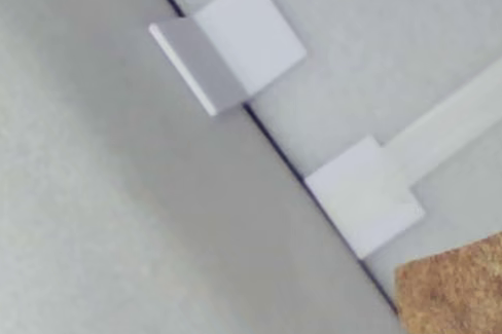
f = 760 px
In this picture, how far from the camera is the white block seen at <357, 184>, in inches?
21 inches or so.

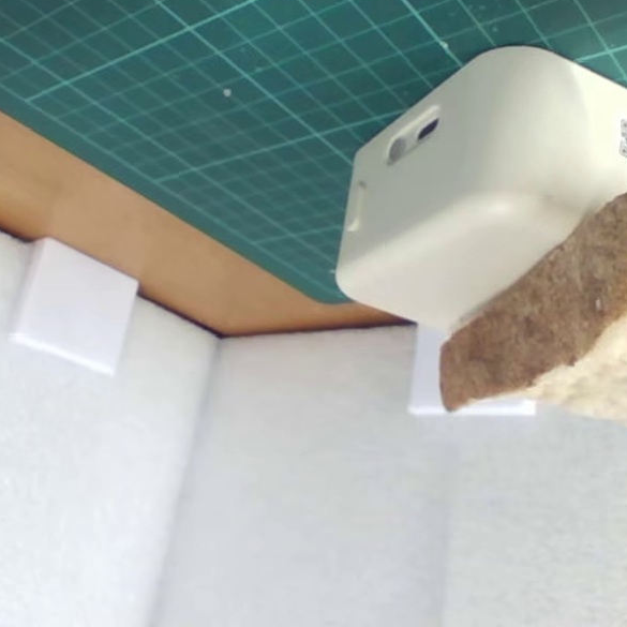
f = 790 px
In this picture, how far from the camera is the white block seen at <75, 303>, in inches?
20 inches or so.

